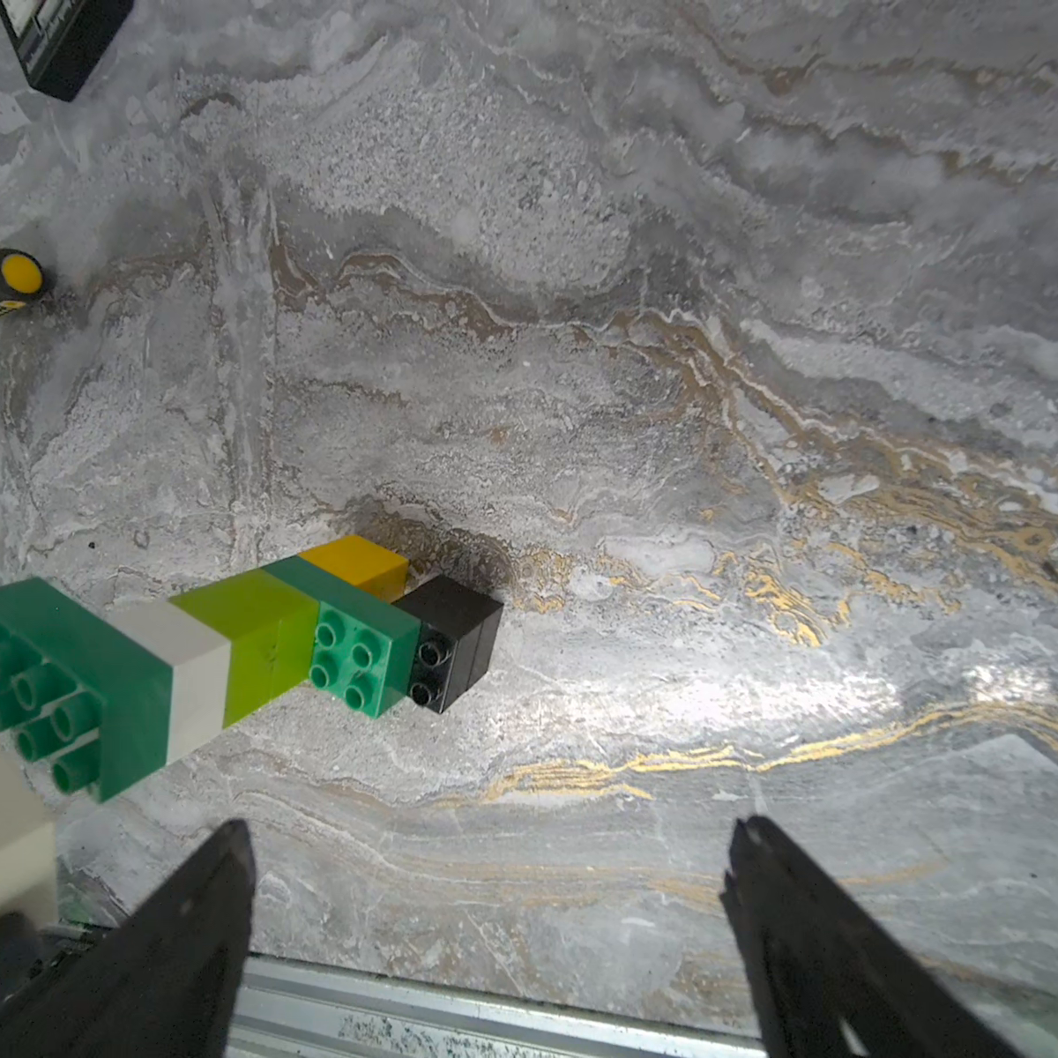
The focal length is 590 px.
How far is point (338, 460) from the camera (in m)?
0.271
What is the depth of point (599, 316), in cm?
20.9
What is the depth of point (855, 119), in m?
0.169
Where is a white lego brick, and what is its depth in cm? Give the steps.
Location: (170, 633)
Endpoints: (157, 600), (213, 737)
Apparent span = √((213 − 157)² + (737 − 600)²) = 148 px
Real span ≈ 4.4 cm
Depth = focal length × real span ÷ apparent span = 590 × 4.4 ÷ 148 = 17.5 cm
